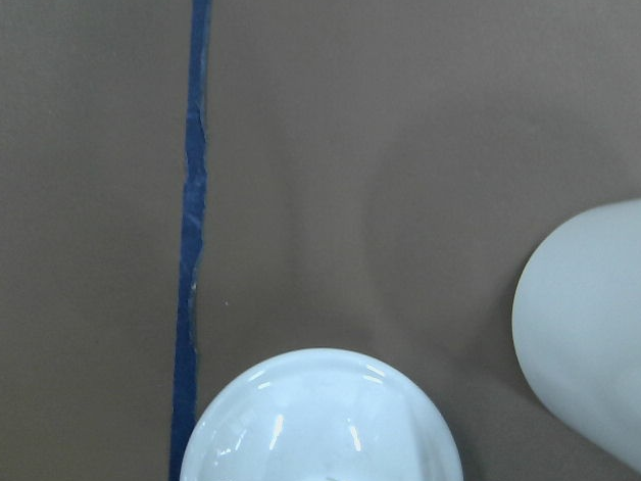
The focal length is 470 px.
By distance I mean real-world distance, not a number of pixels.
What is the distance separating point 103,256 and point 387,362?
0.124 meters

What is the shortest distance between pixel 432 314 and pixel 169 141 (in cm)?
13.0

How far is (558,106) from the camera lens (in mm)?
200

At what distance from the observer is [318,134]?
19.8 cm

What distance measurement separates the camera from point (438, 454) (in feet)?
0.600

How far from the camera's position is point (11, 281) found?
19.4cm

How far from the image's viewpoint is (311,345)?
0.195m

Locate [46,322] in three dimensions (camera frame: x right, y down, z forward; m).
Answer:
(-0.112, 0.033, 0.193)

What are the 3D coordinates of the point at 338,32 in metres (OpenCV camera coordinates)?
(0.007, -0.087, 0.199)

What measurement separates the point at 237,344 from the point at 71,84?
12.8cm

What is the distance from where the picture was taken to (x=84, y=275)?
19.4 cm

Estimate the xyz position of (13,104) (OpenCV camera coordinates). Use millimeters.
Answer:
(-127, -56, 196)

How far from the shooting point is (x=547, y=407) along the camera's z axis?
19.3 cm

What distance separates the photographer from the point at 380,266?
7.73 inches

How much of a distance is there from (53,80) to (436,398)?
0.676 feet

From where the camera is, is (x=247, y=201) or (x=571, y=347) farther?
(x=247, y=201)

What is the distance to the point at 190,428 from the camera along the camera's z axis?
0.192m

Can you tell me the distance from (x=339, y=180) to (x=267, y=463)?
116 mm

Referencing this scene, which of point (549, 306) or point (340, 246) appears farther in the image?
point (340, 246)

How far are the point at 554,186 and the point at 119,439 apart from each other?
0.207 meters

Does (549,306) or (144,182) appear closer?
(549,306)
